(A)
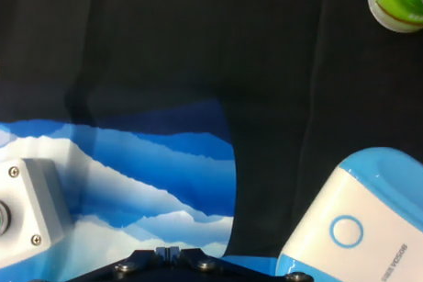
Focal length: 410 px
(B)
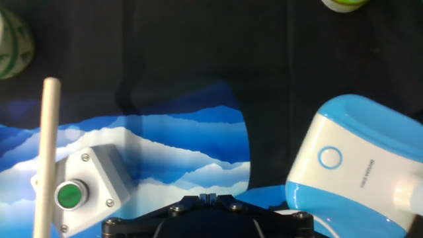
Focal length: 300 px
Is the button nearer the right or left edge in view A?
right
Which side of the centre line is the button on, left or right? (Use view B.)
right
